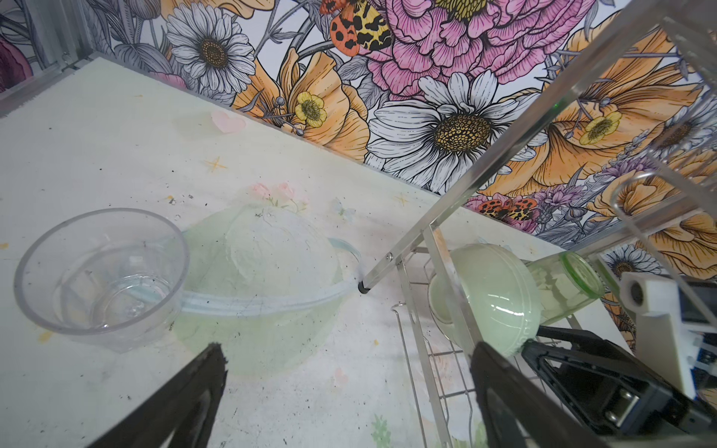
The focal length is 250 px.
Horizontally, the gripper falls on this side of the dish rack @ (646, 14) in the photo: left
To reach the dish rack @ (646, 14), the pale green bowl @ (496, 279) would have to move horizontally in the image, toward the right.
In image terms, the vertical direction the pale green bowl @ (496, 279) must move to reach the dish rack @ (646, 14) is up.
toward the dish rack @ (646, 14), the camera-relative depth direction for the pale green bowl @ (496, 279): closer
